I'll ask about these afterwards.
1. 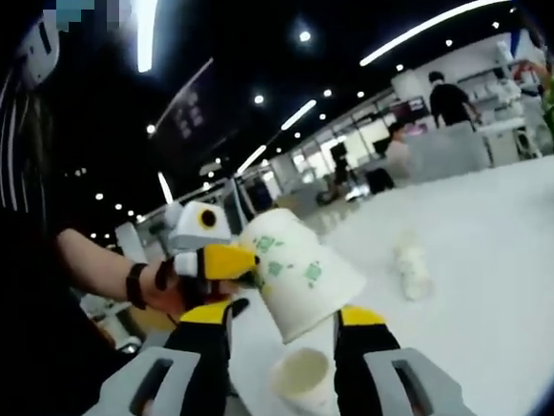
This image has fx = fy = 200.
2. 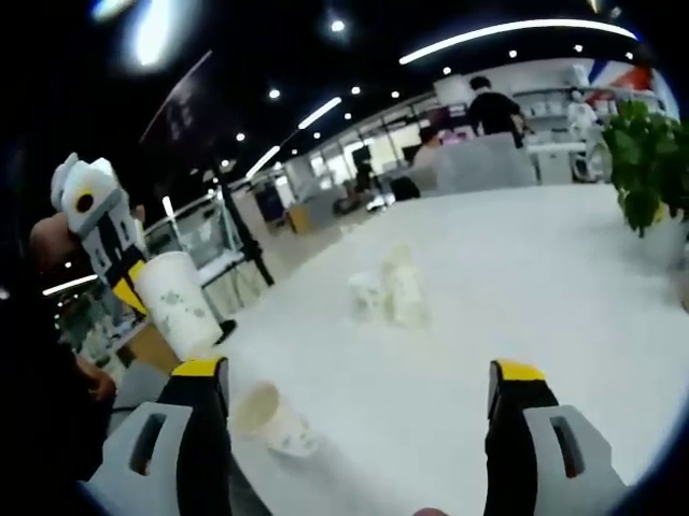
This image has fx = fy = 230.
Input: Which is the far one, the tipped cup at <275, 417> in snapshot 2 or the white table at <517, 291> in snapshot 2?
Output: the white table
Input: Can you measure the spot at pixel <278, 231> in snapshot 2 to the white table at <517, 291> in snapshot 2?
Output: approx. 5.42 m
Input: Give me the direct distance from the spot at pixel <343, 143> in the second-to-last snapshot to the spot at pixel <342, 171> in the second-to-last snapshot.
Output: approx. 0.85 m
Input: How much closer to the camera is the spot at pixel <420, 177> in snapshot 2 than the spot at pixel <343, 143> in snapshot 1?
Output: 2.48 m
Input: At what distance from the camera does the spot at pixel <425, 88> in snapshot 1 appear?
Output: approx. 3.09 m
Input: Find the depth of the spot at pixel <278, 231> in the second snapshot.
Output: approx. 5.23 m
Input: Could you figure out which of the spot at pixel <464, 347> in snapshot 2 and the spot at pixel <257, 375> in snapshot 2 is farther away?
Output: the spot at pixel <257, 375> in snapshot 2
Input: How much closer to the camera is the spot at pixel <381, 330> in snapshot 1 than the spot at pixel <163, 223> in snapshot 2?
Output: 3.84 m
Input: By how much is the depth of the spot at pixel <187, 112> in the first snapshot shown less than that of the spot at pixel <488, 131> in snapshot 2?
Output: 1.00 m
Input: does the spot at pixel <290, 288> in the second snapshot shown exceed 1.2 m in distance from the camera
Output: no
